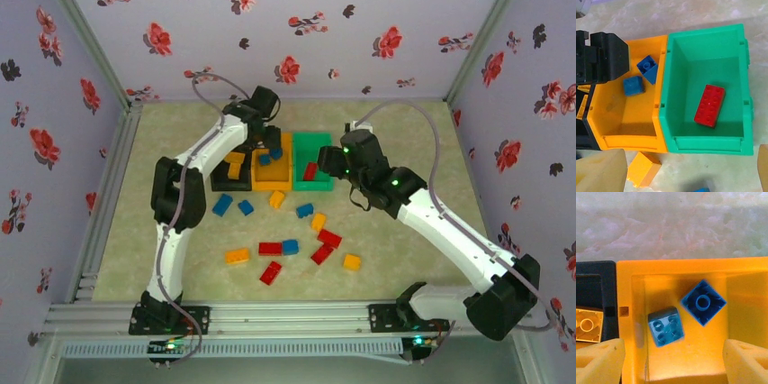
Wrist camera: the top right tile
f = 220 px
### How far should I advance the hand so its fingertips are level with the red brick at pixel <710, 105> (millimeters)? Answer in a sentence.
The forward offset of the red brick at pixel <710, 105> from the gripper's fingertips along the approach axis is 218 mm.

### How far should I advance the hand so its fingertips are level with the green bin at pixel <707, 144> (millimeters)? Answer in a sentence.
The forward offset of the green bin at pixel <707, 144> from the gripper's fingertips along the approach axis is 160 mm.

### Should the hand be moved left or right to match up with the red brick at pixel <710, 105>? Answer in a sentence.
Compared with the jaws, the red brick at pixel <710, 105> is off to the right.

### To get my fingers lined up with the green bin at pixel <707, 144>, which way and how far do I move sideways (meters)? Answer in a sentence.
The off-center distance of the green bin at pixel <707, 144> from the gripper centerline is 0.026 m to the right.

